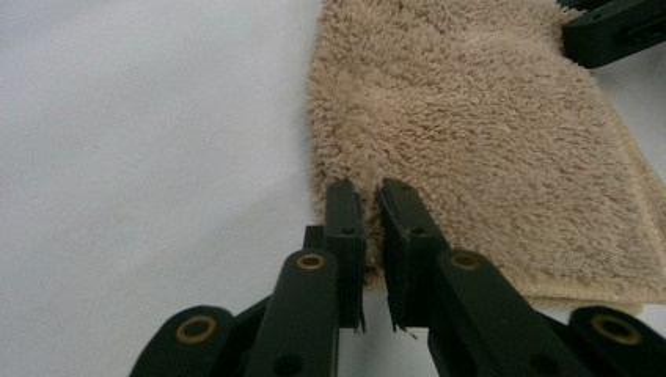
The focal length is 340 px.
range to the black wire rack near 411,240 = Not in frame.
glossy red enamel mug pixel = Glossy red enamel mug not found.
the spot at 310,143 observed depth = 4.8 inches.
